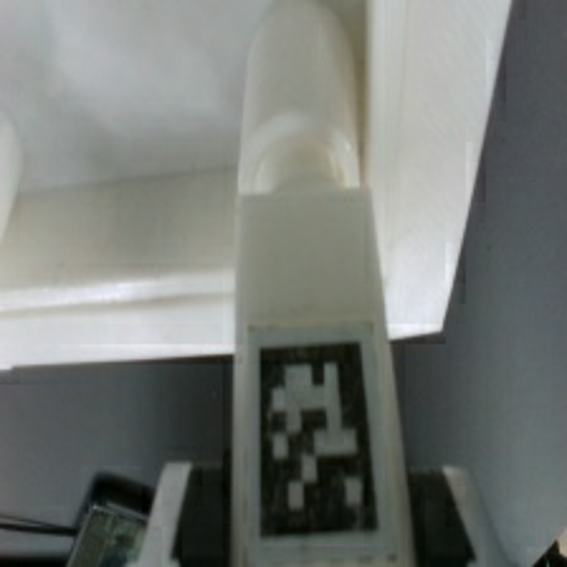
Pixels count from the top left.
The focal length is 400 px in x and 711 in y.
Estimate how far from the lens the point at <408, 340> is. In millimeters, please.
approximately 202 millimeters
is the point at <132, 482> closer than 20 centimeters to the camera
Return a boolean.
false
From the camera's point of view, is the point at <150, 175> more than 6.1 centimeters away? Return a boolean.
true
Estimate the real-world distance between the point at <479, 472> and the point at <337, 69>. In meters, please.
approximately 0.24 meters
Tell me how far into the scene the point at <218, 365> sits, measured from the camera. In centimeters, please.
approximately 22 centimeters
